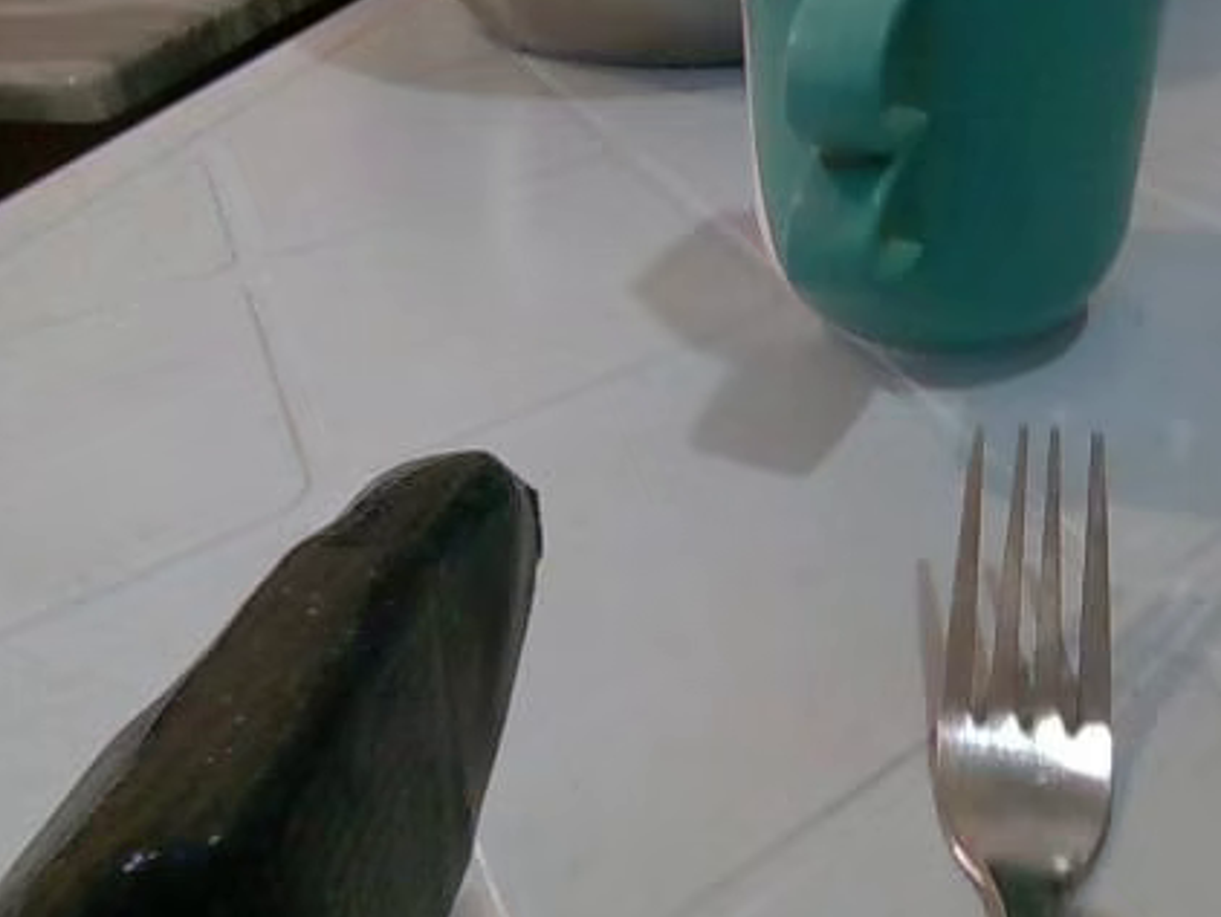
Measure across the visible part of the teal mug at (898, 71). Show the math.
Physical span ≈ 7.3 cm
Edges: (745, 52), (1149, 103)
Apparent span = sqrt((1149 - 745)^2 + (103 - 52)^2) = 407 px
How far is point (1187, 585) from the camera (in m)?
0.19
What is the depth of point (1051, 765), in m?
0.16
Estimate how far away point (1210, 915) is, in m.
0.14
